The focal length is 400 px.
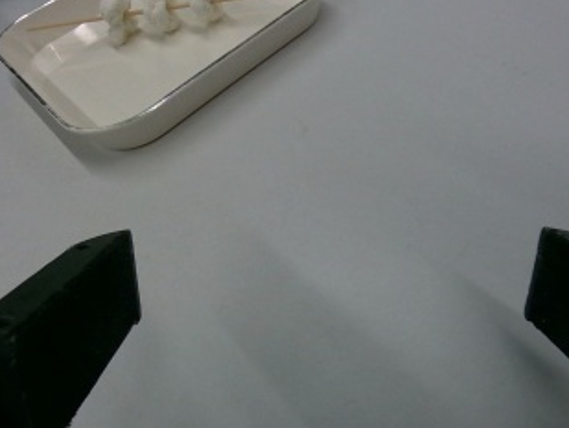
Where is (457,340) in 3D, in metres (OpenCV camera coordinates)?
(0.046, 0.033, 0.104)

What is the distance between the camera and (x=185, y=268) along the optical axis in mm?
135

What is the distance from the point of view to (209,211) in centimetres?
14.7

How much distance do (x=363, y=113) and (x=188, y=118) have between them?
0.078m

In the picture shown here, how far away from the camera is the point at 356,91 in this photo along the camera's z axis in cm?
17.0

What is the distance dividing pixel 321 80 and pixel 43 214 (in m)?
0.130

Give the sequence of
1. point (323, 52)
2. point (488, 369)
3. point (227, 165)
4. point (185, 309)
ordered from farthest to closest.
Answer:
point (323, 52)
point (227, 165)
point (185, 309)
point (488, 369)

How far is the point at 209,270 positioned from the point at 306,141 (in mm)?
64

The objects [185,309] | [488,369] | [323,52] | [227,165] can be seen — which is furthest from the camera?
[323,52]

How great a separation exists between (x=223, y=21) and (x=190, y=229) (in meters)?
0.136

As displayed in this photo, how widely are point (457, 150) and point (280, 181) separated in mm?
65

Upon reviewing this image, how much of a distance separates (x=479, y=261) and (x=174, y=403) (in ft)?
0.313

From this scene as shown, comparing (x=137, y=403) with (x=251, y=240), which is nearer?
(x=137, y=403)

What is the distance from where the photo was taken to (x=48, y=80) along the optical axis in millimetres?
223

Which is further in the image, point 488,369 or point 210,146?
point 210,146

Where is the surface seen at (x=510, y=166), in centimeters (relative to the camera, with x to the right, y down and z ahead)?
(7.7, -1.6, 13.3)

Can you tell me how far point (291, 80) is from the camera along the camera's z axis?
183mm

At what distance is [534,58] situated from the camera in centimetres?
16.1

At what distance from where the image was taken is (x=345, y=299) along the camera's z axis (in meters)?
0.117

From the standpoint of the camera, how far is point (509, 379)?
0.318ft

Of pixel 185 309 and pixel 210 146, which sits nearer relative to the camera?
pixel 185 309

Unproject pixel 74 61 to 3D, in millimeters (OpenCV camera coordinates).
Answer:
(-119, -86, 229)

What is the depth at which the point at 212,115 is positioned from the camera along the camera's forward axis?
0.179 meters
